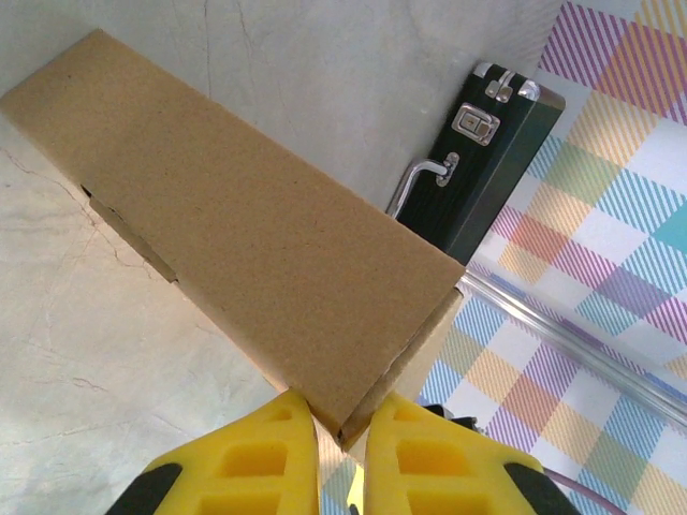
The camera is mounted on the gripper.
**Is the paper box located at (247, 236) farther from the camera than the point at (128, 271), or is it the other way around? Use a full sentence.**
Seen from the camera, of the paper box located at (247, 236) and the point at (128, 271) the further one is the point at (128, 271).

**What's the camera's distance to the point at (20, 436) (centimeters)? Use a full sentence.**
From the viewpoint of this photo, the point at (20, 436) is 21.2 centimeters away.

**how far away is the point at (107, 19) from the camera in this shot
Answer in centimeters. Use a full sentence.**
The range from the camera to the point at (107, 19) is 13.6 centimeters.

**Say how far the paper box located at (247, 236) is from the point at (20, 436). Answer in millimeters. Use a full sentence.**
The vector from the paper box located at (247, 236) to the point at (20, 436) has a length of 203 millimeters.

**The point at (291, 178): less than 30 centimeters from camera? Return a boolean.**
True

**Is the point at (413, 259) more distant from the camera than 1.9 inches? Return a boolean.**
True

